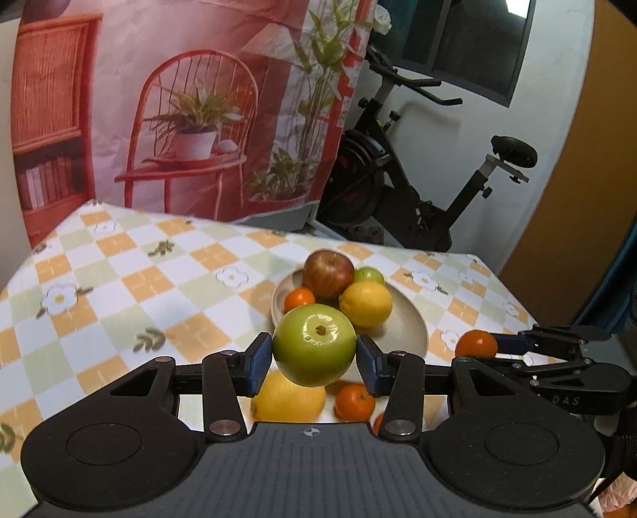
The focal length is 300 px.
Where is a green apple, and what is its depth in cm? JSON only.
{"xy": [315, 338], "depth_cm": 14.0}
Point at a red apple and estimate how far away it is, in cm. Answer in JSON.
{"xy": [328, 272], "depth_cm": 35.9}
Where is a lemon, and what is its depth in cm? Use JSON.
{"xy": [366, 303], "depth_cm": 33.5}
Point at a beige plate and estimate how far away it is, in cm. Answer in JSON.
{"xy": [403, 331], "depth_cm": 37.3}
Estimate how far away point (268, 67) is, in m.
0.791
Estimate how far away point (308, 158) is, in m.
1.205
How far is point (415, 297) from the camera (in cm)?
45.7
